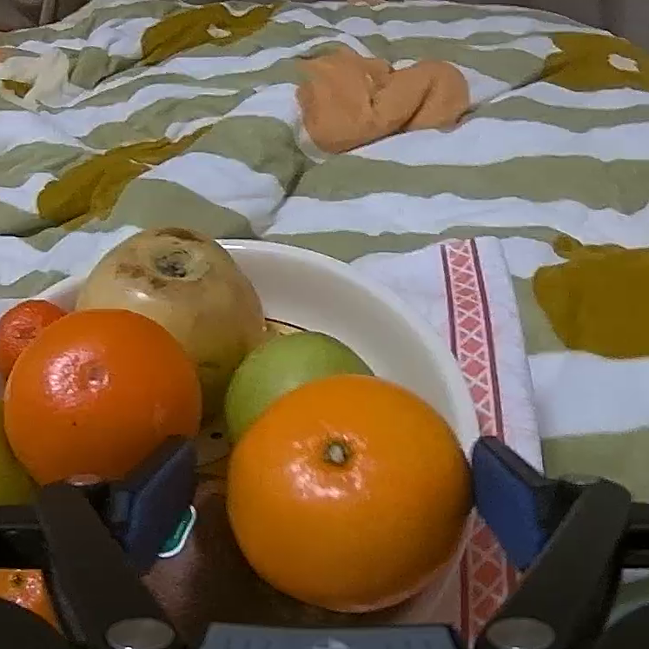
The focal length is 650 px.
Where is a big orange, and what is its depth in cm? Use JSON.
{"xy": [350, 499], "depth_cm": 11.5}
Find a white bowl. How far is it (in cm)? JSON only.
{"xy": [311, 291], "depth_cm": 26.1}
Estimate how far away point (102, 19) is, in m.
1.07
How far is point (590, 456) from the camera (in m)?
0.36
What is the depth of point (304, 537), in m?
0.12
